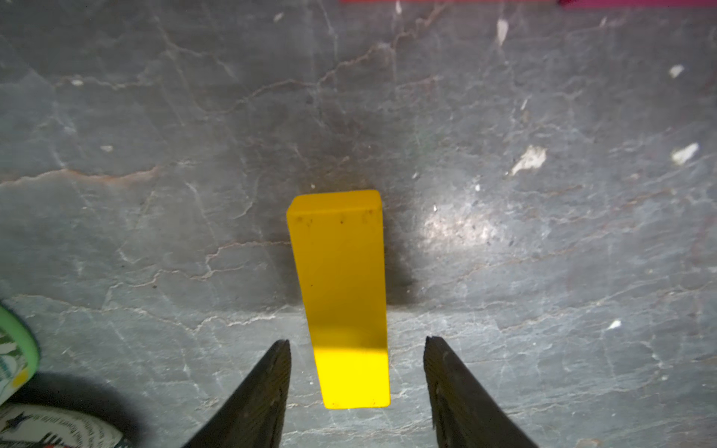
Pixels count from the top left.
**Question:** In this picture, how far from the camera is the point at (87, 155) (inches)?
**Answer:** Roughly 3.3 in from the viewpoint.

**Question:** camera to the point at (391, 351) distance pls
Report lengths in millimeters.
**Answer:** Close to 118 mm.

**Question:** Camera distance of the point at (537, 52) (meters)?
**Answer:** Approximately 0.073 m.

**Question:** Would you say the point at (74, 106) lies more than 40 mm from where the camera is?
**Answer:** Yes

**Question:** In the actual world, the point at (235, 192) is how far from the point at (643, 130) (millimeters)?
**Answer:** approx 138 mm

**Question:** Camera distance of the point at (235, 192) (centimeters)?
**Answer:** Depth: 8.9 cm.

